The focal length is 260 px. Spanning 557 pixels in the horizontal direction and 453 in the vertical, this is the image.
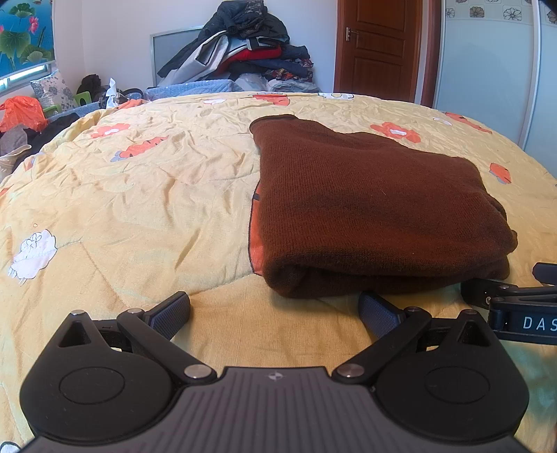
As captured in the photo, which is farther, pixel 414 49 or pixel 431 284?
pixel 414 49

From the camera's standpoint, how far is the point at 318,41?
1838 millimetres

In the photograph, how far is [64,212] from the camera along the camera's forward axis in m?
0.21

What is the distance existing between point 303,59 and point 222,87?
134.5cm

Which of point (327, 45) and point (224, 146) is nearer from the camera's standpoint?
point (224, 146)

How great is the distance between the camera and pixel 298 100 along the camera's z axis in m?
0.56

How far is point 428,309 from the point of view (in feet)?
0.43

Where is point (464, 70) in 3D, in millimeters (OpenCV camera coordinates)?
(989, -850, 858)

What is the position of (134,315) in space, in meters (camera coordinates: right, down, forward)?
(-0.054, 0.031, 0.087)

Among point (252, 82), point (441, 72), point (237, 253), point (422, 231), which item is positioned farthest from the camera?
point (252, 82)

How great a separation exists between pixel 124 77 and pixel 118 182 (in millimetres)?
2670

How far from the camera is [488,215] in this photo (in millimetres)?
122

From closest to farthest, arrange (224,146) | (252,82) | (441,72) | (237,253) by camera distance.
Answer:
(237,253) → (224,146) → (441,72) → (252,82)

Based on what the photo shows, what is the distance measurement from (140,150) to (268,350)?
33.3cm

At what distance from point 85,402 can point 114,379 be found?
0.037ft

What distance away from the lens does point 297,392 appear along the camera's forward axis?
0.175 feet

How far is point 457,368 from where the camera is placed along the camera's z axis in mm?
51

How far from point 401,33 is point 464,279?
9.116 feet

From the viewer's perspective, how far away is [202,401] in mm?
49

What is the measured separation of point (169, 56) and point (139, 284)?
2.55 m

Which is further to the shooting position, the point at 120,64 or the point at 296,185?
the point at 120,64

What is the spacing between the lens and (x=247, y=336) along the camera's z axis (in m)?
0.13

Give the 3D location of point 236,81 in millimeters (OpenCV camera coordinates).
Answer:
(-262, -1135, 1659)
